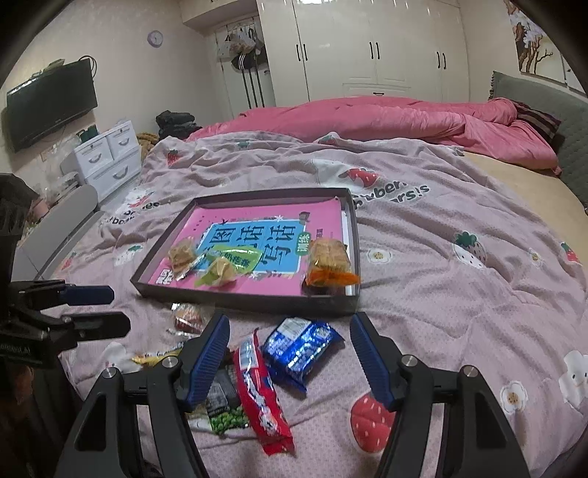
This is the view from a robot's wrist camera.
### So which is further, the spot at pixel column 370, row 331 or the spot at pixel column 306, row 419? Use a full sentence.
Checking the spot at pixel column 370, row 331 against the spot at pixel column 306, row 419, the farther from the camera turns out to be the spot at pixel column 306, row 419.

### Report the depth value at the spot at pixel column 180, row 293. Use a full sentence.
Judging by eye, the spot at pixel column 180, row 293 is 24.5 centimeters from the camera.

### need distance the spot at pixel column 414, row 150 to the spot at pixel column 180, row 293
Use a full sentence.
Measured point to point, the spot at pixel column 414, row 150 and the spot at pixel column 180, row 293 are 59.8 centimeters apart.

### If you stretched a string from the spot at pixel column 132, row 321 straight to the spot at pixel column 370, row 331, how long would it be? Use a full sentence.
distance from the spot at pixel column 132, row 321 to the spot at pixel column 370, row 331 is roughly 29.8 centimeters

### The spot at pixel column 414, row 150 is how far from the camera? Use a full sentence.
In camera coordinates, the spot at pixel column 414, row 150 has a depth of 47.4 centimeters.

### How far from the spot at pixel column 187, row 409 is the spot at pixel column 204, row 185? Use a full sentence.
The 3D distance between the spot at pixel column 204, row 185 and the spot at pixel column 187, row 409 comes to 53.9 centimeters.

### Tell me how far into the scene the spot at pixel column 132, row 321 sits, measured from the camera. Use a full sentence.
Looking through the camera, the spot at pixel column 132, row 321 is about 24.3 centimeters away.

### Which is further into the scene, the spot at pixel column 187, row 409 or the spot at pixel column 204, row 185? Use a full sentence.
Between the spot at pixel column 187, row 409 and the spot at pixel column 204, row 185, the object deeper in the scene is the spot at pixel column 204, row 185.

